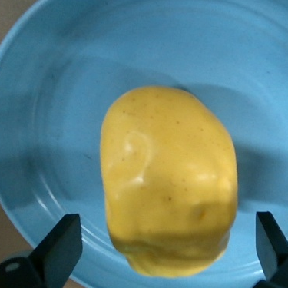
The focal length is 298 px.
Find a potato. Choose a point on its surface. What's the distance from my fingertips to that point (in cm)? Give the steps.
Where the fingertips would meet: pixel (168, 219), depth ≈ 16.4 cm
Potato: pixel (169, 179), depth ≈ 11.8 cm
Forward = object depth - fingertip depth = 11.8 - 16.4 = -4.6 cm
Right of the fingertips ≈ 0.3 cm
Down from the fingertips ≈ -3.3 cm
Distance = √(forward² + right² + down²) = √((-4.6)² + 0.3² + (-3.3)²) = 5.7 cm
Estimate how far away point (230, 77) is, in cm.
14.1
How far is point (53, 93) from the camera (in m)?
0.15
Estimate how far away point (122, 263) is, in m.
0.19
